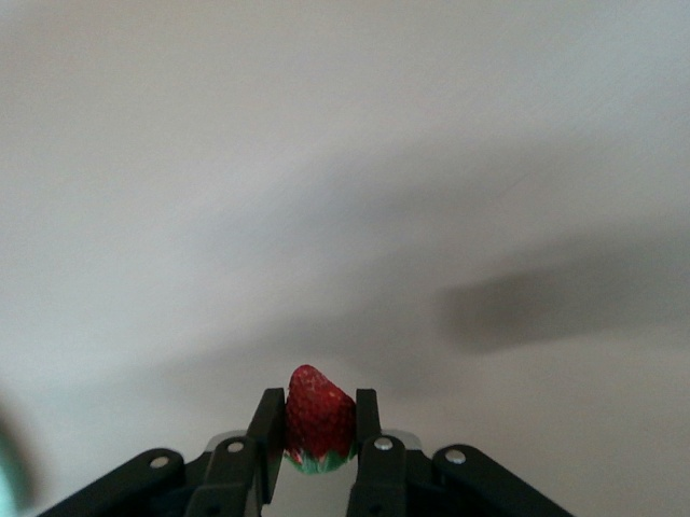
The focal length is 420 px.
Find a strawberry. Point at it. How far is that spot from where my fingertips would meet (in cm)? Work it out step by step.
Where the fingertips would meet: pixel (320, 411), depth ≈ 16.4 cm
Strawberry: pixel (319, 409), depth ≈ 14.2 cm
Forward = object depth - fingertip depth = 14.2 - 16.4 = -2.2 cm
Right of the fingertips ≈ 0.1 cm
Down from the fingertips ≈ -0.9 cm
Straight-line distance = √(forward² + right² + down²) = √((-2.2)² + 0.1² + (-0.9)²) = 2.4 cm
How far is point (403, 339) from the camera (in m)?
0.23
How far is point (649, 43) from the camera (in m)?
0.15
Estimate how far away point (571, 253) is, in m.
0.18
